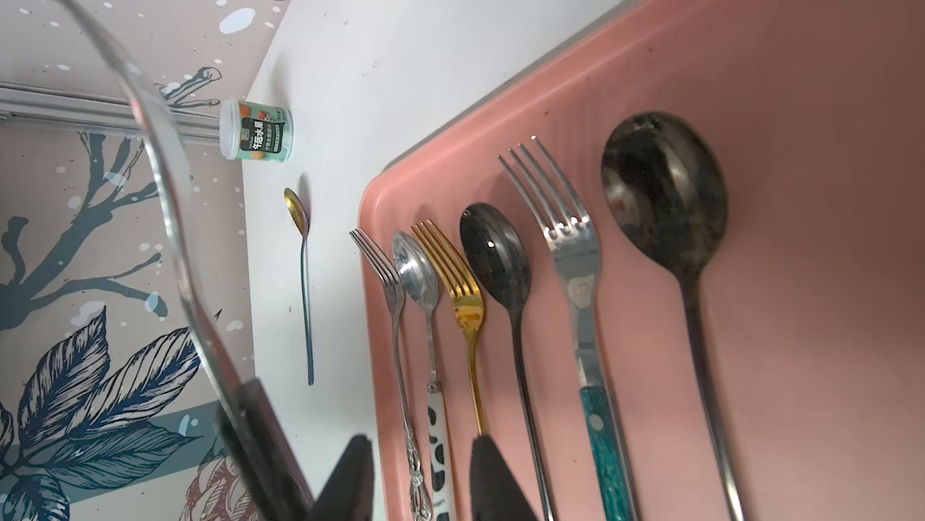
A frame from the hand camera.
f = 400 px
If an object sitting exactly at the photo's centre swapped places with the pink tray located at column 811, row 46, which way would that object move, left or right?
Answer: right
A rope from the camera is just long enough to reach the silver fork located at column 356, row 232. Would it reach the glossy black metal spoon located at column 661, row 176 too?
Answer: yes
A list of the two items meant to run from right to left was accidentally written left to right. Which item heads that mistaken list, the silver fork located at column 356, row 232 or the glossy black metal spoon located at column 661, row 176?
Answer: the silver fork
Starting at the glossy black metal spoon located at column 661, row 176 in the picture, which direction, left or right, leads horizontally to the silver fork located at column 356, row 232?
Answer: left
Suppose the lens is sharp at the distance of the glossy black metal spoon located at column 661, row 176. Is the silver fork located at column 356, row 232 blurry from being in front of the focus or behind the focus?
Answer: behind the focus
